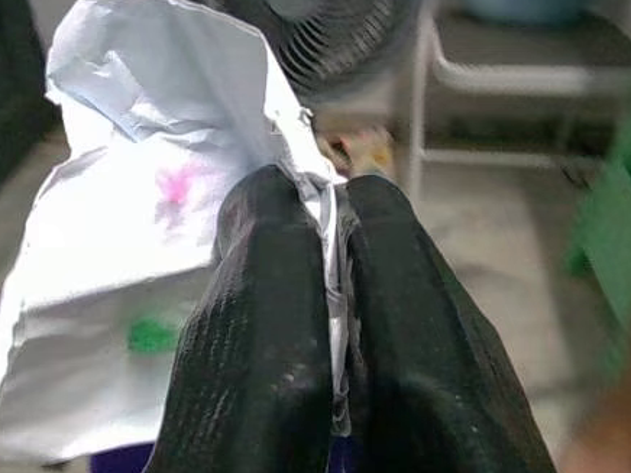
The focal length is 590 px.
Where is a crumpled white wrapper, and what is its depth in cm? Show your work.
Position in the image: (157, 223)
Opposite edges: (129, 446), (217, 13)
Apparent span = sqrt((217 - 129)^2 + (446 - 13)^2) = 442 px
True span ≈ 8.1 cm
Distance from the camera = focal length * true span / apparent span = 590 * 8.1 / 442 = 10.8 cm
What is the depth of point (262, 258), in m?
0.07
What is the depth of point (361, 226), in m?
0.08
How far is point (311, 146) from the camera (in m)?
0.10
